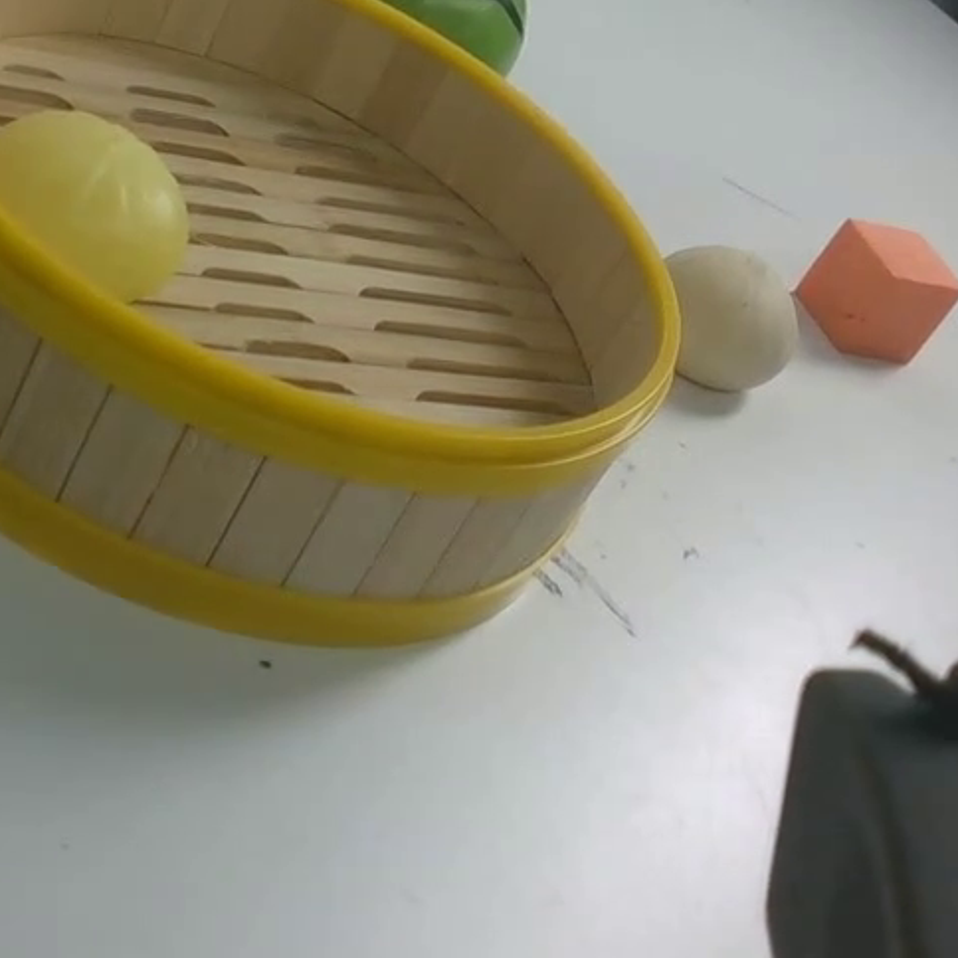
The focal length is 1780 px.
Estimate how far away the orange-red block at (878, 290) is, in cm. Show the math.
Actual size ≈ 5.3 cm
Edges: (834, 346), (922, 236)
Size in the image = √((922 - 834)² + (346 - 236)²) = 141 px
Depth = focal length · actual size / size in the image = 1780 · 5.3 / 141 = 66.9 cm
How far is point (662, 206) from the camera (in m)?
0.69
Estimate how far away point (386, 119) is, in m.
0.56
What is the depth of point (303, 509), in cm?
39.3
